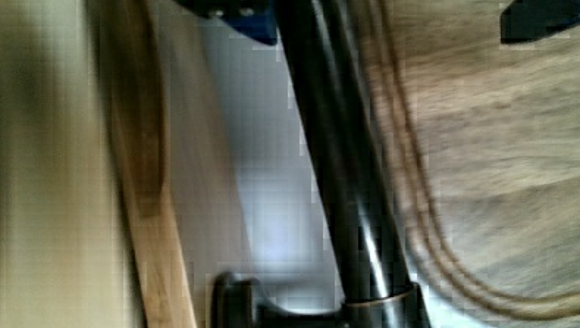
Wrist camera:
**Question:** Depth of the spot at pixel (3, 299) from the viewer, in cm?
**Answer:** 10.0cm

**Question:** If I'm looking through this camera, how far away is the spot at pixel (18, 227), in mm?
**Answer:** 102mm

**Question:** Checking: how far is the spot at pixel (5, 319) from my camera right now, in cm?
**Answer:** 10.0cm

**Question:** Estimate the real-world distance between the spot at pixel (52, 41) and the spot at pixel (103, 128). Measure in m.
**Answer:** 0.024m

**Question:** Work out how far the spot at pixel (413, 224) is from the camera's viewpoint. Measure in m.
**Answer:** 0.207m

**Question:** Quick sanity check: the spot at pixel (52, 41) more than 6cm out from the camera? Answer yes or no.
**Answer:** Yes

